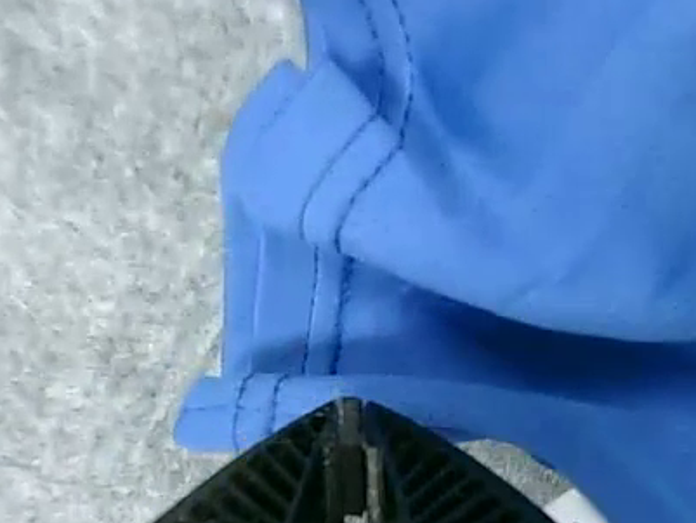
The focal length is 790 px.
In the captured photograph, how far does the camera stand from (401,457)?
11.1 cm

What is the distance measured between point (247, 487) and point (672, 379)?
73mm

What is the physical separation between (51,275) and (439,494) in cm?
8.8

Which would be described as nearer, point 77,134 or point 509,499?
point 509,499

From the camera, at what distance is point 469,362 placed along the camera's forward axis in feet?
0.432

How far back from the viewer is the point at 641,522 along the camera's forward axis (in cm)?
13.1

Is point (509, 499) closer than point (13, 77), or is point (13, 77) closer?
point (509, 499)

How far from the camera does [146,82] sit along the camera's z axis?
0.142 metres

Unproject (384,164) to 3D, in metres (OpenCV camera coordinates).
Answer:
(0.005, -0.015, 0.118)

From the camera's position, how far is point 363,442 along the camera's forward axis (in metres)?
0.120

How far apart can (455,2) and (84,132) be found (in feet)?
0.231

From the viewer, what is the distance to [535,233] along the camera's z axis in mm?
112

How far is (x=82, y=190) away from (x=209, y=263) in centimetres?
2.6

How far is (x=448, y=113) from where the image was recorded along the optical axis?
117mm

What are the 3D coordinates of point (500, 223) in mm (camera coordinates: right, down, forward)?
(22, -6, 114)

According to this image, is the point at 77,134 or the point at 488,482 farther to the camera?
the point at 77,134

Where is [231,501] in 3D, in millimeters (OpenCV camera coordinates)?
(-15, 31, 103)

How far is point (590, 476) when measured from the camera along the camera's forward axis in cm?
13.0

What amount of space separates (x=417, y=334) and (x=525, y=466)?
0.124ft

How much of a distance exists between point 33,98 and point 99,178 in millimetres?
17

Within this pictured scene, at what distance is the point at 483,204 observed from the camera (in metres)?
0.115
